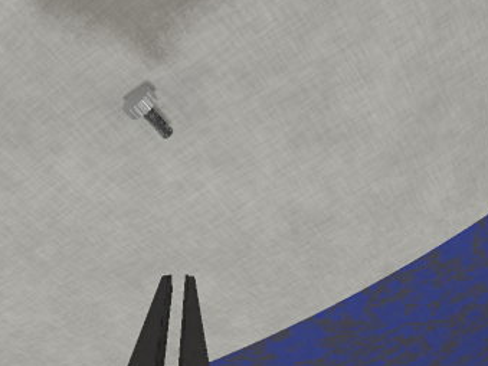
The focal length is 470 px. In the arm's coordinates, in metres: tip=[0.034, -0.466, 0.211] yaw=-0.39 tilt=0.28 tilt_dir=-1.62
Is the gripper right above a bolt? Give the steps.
Bolt: pixel (143, 107)
Spot straight below the gripper: (168, 75)
Offset right in the picture ≈ -0.014 m
Offset up in the picture ≈ -0.010 m
Picture right, in the arm's axes = (cos(yaw), sin(yaw)) = (cos(-0.39), sin(-0.39)) = (0.925, -0.380)
Picture up, in the arm's axes = (-sin(yaw), cos(yaw)) = (0.380, 0.925)
Move = offset right × picture right + offset up × picture up = -0.014 × (0.925, -0.380) + (-0.010) × (0.380, 0.925) = (-0.017, -0.004) m
Goal = tip + move = (0.034, -0.466) + (-0.017, -0.004) = (0.017, -0.470) m
Length of the move = √((-0.017)² + (-0.004)²) = 0.017 m
Lined up (within 0.02 m)? 0.017 < 0.02, so yes
